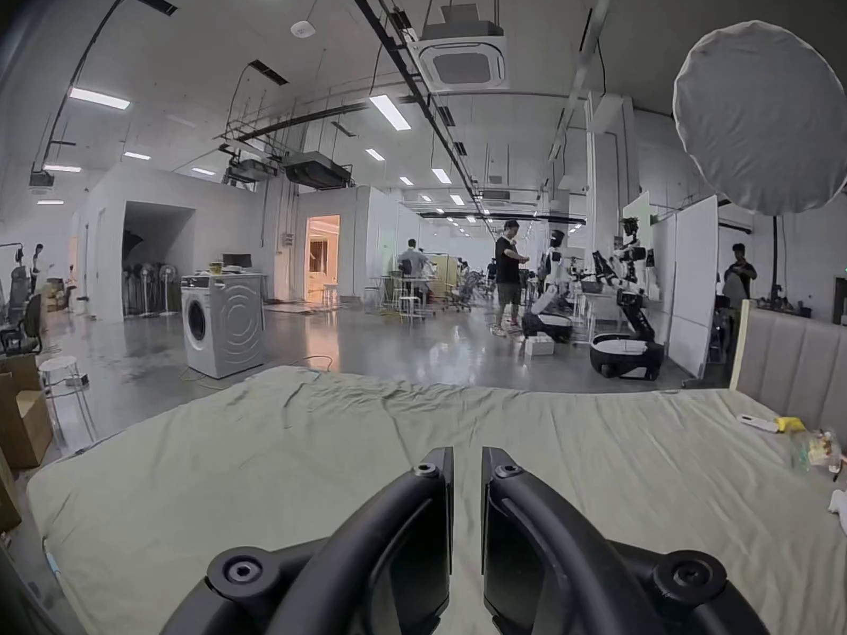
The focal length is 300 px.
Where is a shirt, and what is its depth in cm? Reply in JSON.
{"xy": [507, 267], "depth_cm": 425.3}
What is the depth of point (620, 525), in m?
0.39
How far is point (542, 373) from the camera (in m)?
2.81
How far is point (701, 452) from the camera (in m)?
0.57
